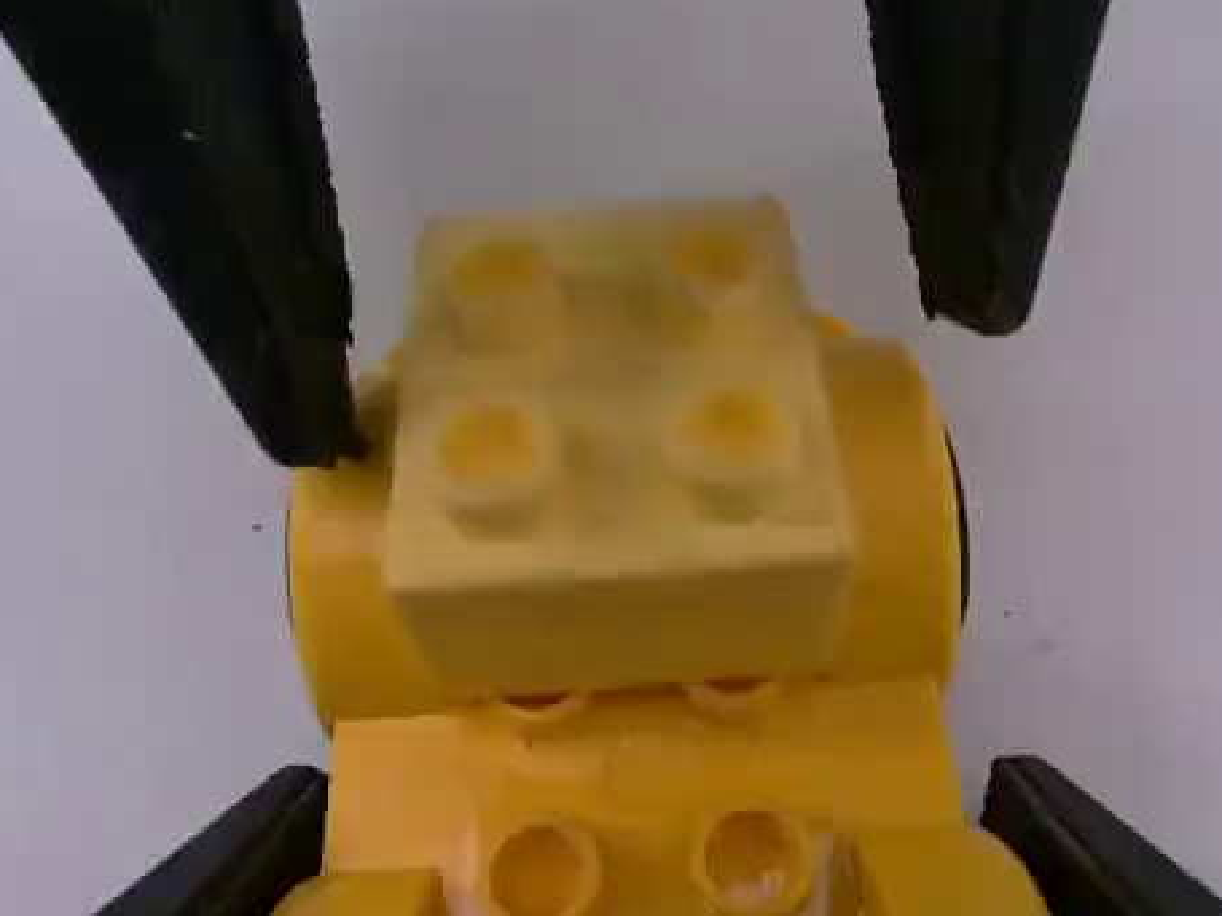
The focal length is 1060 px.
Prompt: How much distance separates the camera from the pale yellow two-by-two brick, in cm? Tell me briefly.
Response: Along the camera's viewing axis, the pale yellow two-by-two brick is 8.1 centimetres out.

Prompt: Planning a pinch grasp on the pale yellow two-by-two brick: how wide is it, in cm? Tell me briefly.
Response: The span of the pale yellow two-by-two brick from edge to edge is 3.3 centimetres.

